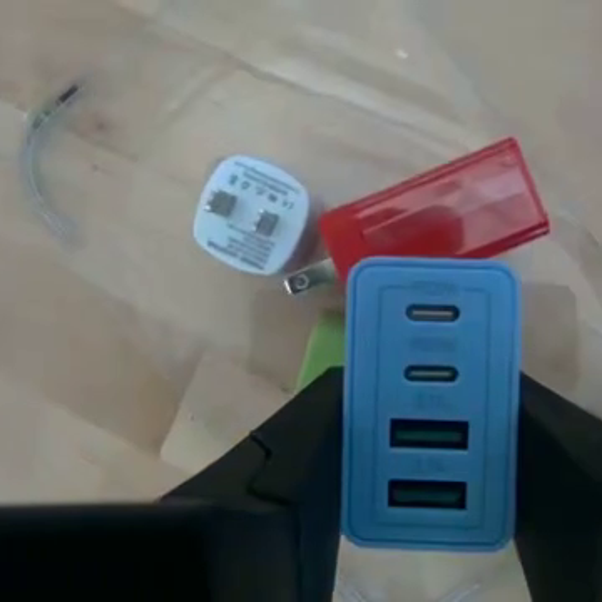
**Question:** Where along the depth axis is the blue charger @ column 432, row 316, counting from the camera? I need it in mm.
**Answer:** Approximately 86 mm.

**Question:** From this photo, how wide is the blue charger @ column 432, row 316? I need it in mm.
**Answer:** Approximately 27 mm.

**Question:** For my lab report, what is the width of the white plug @ column 253, row 208? I need it in mm.
**Answer:** Approximately 30 mm.

**Question:** Could you tell me how long the blue charger @ column 432, row 316 is in the real world? I need it in mm.
**Answer:** Approximately 46 mm.

**Question:** How far would I have to move to get from the blue charger @ column 432, row 316 to the white plug @ column 253, row 208 in a straight line? I need it in mm.
**Answer:** Approximately 80 mm.

